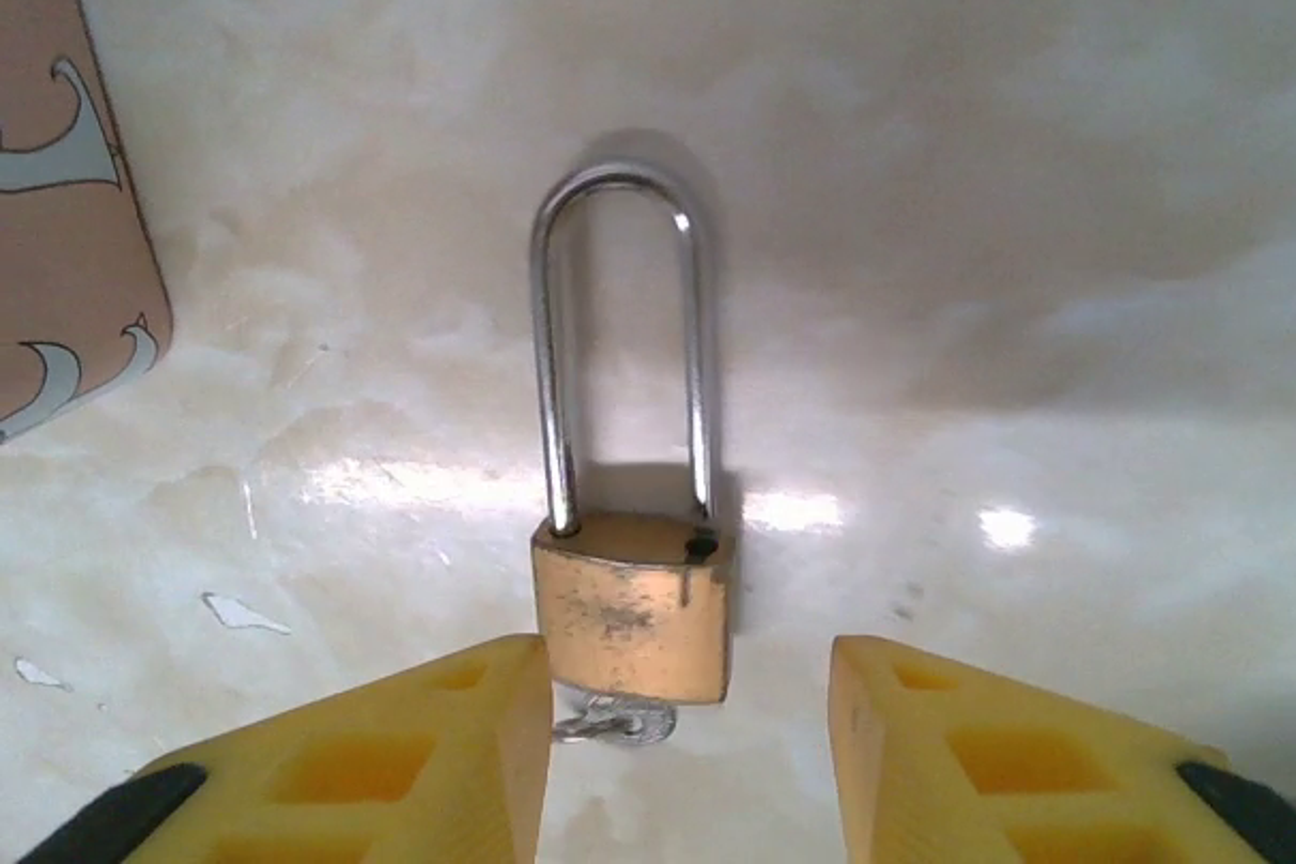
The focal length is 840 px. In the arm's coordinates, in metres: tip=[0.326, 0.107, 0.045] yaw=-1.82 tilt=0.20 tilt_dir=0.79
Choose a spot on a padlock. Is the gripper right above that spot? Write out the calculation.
Padlock: pixel (634, 608)
Going straight down, the gripper lands at: (724, 537)
Offset right in the picture ≈ -0.012 m
Offset up in the picture ≈ -0.010 m
Picture right, in the arm's axes = (cos(yaw), sin(yaw)) = (cos(-1.82), sin(-1.82)) = (-0.247, -0.969)
Picture up, in the arm's axes = (-sin(yaw), cos(yaw)) = (0.969, -0.247)
Move = offset right × picture right + offset up × picture up = -0.012 × (-0.247, -0.969) + (-0.010) × (0.969, -0.247) = (-0.007, 0.014) m
Target = tip + move = (0.326, 0.107) + (-0.007, 0.014) = (0.319, 0.121) m
Length of the move = √((-0.007)² + 0.014²) = 0.016 m
Lined up (within 0.02 m)? 0.016 < 0.02, so yes
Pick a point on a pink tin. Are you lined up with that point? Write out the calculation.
Pink tin: pixel (67, 159)
Going straight down, the gripper lands at: (724, 537)
Offset right in the picture ≈ -0.091 m
Offset up in the picture ≈ 0.052 m
Picture right, in the arm's axes = (cos(yaw), sin(yaw)) = (cos(-1.82), sin(-1.82)) = (-0.247, -0.969)
Picture up, in the arm's axes = (-sin(yaw), cos(yaw)) = (0.969, -0.247)
Move = offset right × picture right + offset up × picture up = -0.091 × (-0.247, -0.969) + 0.052 × (0.969, -0.247) = (0.073, 0.075) m
Target = tip + move = (0.326, 0.107) + (0.073, 0.075) = (0.399, 0.182) m
Length of the move = √(0.073² + 0.075²) = 0.105 m
Lined up (within 0.02 m)? 0.105 ≥ 0.02, so no
